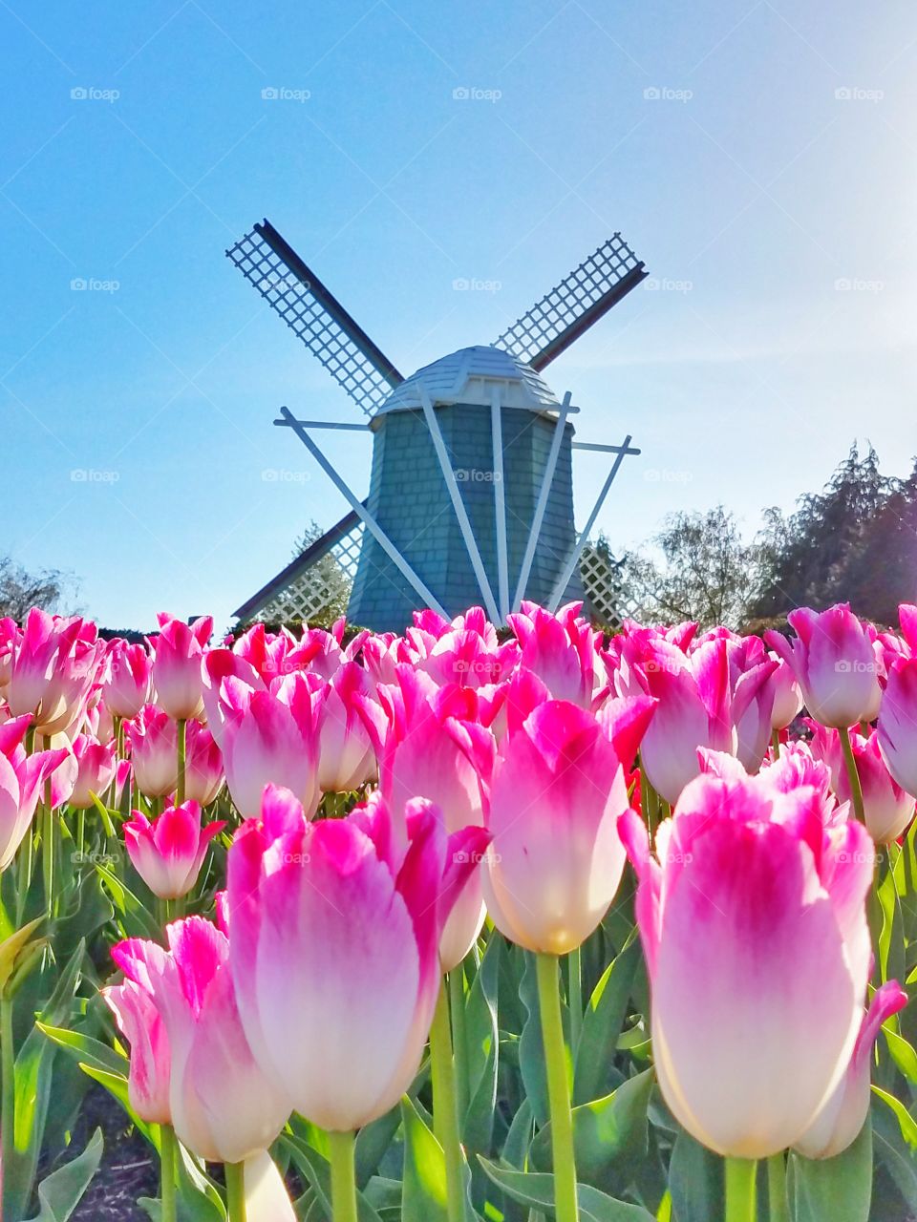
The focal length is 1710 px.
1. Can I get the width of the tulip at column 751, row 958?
roughly 4.0 centimetres
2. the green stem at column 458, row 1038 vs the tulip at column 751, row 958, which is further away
the green stem
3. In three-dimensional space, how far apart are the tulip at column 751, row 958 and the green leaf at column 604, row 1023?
roughly 20.7 centimetres
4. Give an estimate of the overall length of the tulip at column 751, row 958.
roughly 6.9 centimetres
